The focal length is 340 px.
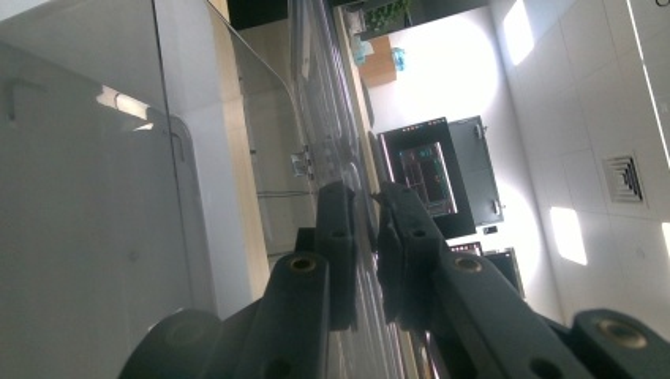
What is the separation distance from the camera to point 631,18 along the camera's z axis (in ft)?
7.230

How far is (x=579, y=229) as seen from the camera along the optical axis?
126.91 inches

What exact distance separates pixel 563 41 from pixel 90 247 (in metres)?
3.615

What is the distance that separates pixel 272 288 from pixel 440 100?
4178mm

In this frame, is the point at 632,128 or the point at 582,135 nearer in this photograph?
the point at 632,128

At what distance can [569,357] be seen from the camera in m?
0.048

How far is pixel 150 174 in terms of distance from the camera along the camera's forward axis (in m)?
0.244

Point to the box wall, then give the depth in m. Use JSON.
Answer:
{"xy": [95, 196], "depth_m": 0.196}

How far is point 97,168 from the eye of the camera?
202 mm

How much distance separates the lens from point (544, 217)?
3.767m

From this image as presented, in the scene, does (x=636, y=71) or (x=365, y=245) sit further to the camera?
(x=636, y=71)

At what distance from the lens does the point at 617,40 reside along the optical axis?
2361 millimetres

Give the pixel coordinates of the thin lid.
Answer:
(305, 54)

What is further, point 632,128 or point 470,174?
point 470,174

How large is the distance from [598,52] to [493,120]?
1.340m

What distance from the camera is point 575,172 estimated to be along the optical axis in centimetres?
309.3

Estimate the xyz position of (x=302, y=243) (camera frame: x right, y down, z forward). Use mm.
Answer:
(-8, 13, 81)

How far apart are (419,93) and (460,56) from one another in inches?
24.70

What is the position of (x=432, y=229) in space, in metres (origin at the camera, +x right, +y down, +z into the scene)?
(0.022, 0.009, 0.078)
